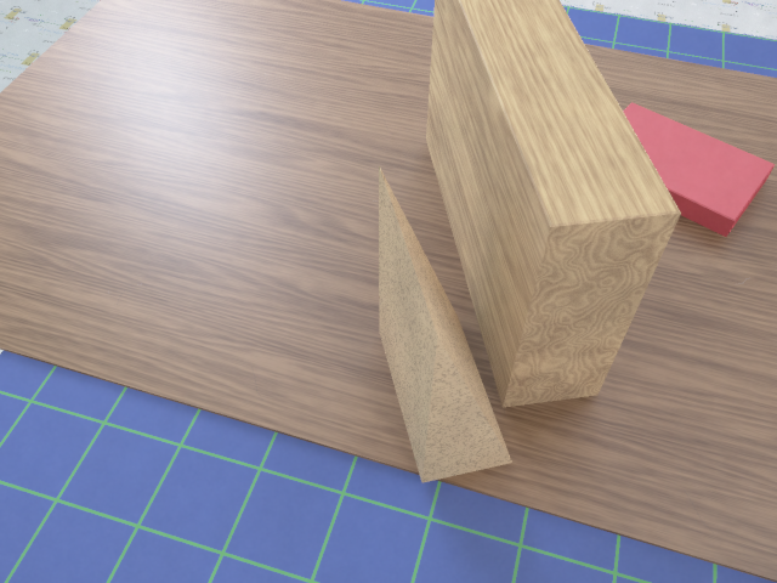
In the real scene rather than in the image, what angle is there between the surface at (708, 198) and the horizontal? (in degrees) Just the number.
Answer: 0
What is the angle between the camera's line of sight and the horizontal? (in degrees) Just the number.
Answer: 51
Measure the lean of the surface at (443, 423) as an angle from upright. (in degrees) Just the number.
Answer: 0
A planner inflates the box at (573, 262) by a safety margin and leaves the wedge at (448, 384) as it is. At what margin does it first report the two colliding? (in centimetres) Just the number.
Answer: 0.6
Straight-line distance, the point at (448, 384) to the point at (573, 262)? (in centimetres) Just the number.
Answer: 7.5
